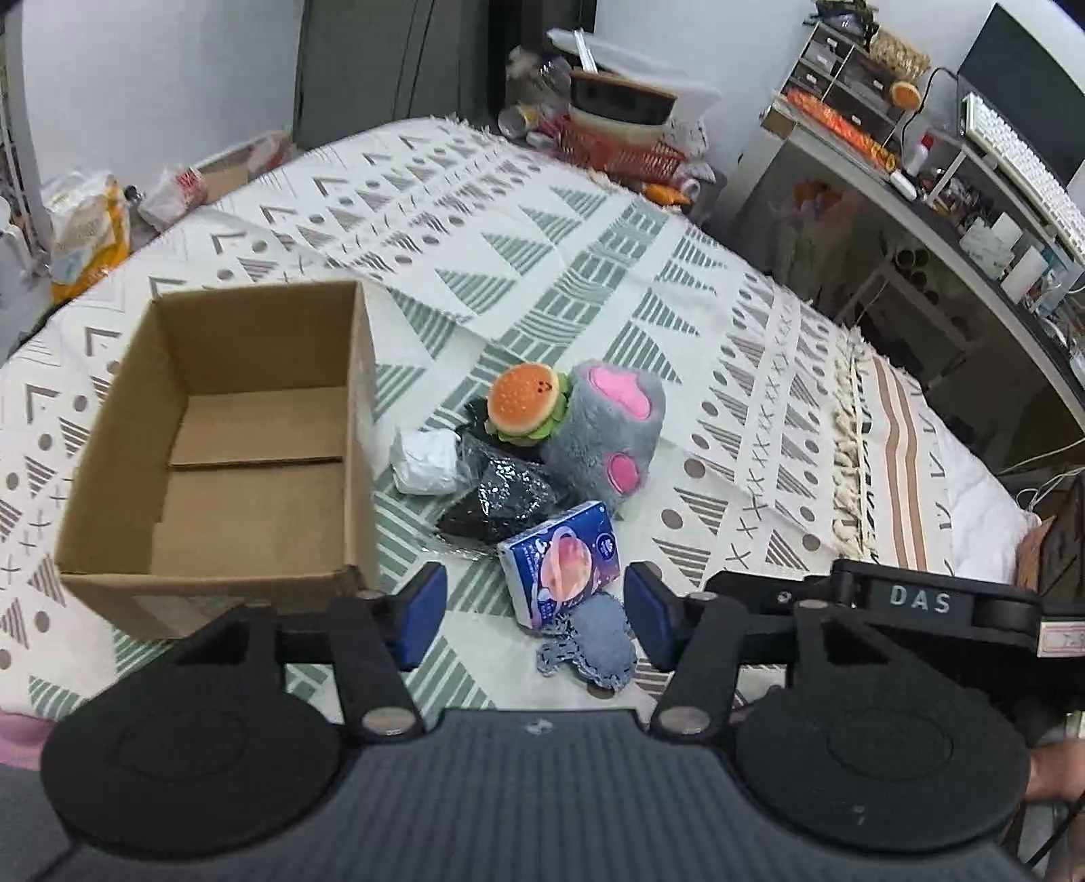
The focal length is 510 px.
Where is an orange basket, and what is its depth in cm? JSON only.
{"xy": [582, 148], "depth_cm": 63.6}
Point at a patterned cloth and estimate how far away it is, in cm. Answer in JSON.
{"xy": [491, 252], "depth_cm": 48.3}
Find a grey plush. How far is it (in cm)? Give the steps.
Position in the image: (597, 427)
Edges: (565, 416), (654, 451)
Size in pixels = sqrt((654 - 565)^2 + (451 - 416)^2) = 96 px
Actual size ≈ 5.9 cm
Depth = focal length * actual size / size in pixels = 510 * 5.9 / 96 = 31.3 cm
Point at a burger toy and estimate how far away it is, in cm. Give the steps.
Position in the image: (529, 396)
Edges: (518, 446), (534, 363)
Size in pixels = sqrt((534 - 518)^2 + (446 - 363)^2) = 85 px
Actual size ≈ 5.6 cm
Depth = focal length * actual size / size in pixels = 510 * 5.6 / 85 = 33.6 cm
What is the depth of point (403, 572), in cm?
28.2
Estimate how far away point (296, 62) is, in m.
1.107
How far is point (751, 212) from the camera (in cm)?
91.4
